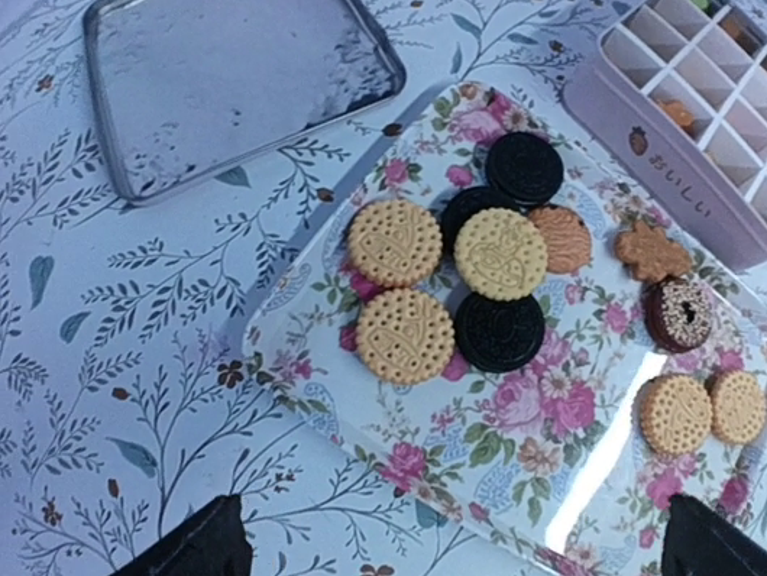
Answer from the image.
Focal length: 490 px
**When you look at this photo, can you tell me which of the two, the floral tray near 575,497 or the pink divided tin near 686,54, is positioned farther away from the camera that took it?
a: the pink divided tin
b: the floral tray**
a: the pink divided tin

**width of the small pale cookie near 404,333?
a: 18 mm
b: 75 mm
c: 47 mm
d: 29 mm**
c: 47 mm

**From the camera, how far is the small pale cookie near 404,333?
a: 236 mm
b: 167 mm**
a: 236 mm

